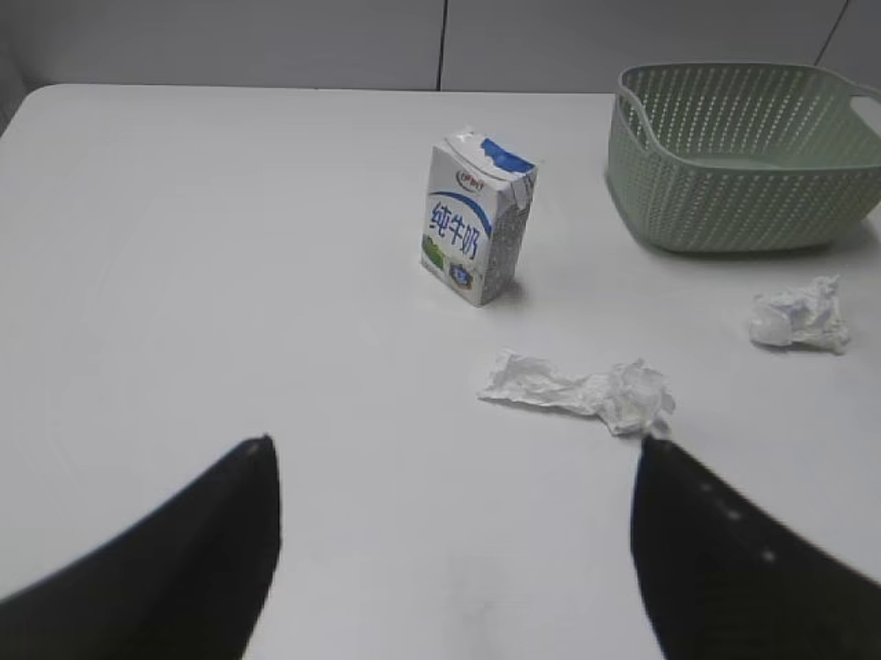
**Question:** Before I do anything, I need to know how wide the carton at (475,217) is.
**Answer:** 6.2 cm

**Question:** Which of the two, the basket at (744,220) or the carton at (475,217), is further from the camera?
**Answer:** the basket

